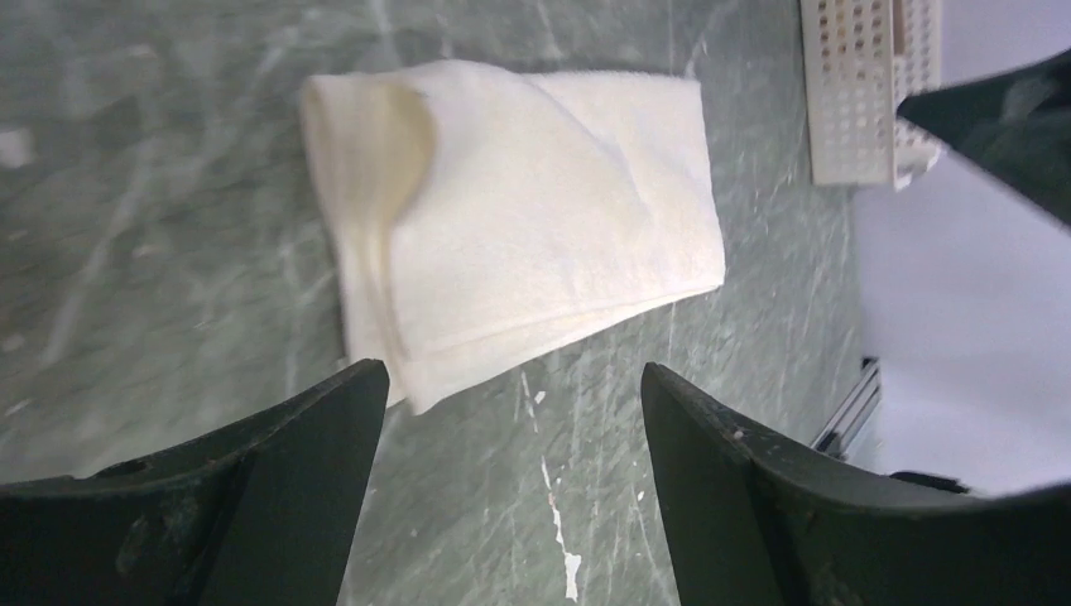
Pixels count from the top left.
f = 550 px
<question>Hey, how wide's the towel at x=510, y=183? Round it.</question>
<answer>Roughly 16 centimeters</answer>
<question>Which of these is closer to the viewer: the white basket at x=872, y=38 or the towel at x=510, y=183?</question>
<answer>The towel</answer>
